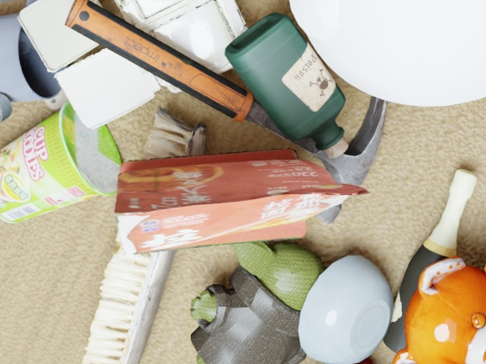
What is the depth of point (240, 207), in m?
0.537
